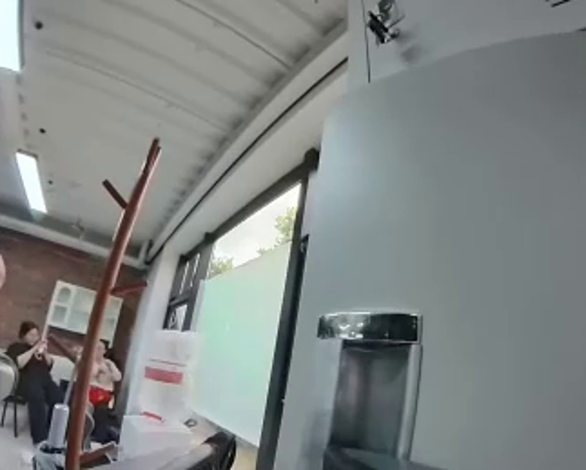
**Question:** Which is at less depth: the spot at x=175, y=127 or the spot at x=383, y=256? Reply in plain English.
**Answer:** That's the spot at x=383, y=256.

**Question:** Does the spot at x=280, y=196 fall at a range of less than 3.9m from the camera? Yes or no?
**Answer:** yes

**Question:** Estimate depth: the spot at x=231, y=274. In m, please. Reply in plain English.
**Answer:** Around 2.42m.

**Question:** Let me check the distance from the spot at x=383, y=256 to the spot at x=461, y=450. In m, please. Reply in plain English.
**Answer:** I get 0.09m.

